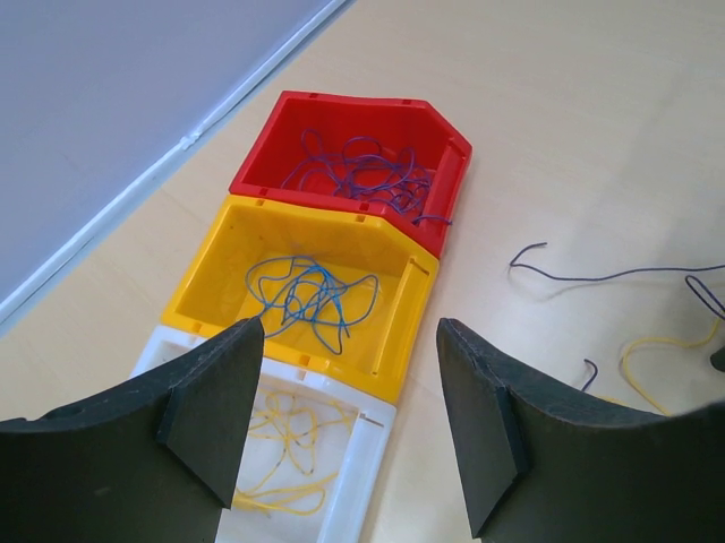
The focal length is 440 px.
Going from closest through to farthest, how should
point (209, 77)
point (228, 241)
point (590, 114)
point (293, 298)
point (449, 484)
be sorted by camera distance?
point (449, 484) → point (228, 241) → point (293, 298) → point (590, 114) → point (209, 77)

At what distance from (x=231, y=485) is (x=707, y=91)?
0.521 metres

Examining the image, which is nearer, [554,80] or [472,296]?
[472,296]

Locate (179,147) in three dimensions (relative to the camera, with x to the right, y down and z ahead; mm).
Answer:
(-224, -157, 530)

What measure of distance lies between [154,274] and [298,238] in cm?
17.2

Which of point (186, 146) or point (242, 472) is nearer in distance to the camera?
point (242, 472)

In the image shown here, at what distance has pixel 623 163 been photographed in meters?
0.398

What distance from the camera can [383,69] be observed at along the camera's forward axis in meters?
0.514

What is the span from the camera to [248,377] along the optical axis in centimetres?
13.4

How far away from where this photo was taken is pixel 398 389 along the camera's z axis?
315 millimetres

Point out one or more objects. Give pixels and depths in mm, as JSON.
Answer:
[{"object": "white bin", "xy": [380, 428], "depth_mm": 303}, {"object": "yellow bin", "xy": [216, 266], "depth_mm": 358}, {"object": "red bin", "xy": [341, 108], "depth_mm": 396}]

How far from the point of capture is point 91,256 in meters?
0.473

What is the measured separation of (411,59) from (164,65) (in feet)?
0.901

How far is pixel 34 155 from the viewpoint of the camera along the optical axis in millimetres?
424

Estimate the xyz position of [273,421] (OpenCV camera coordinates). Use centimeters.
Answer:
(-7.3, 11.4, 35.0)

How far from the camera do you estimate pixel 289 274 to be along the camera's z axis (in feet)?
1.324

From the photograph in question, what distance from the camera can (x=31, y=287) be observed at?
1.552 feet

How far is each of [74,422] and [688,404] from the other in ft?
1.194
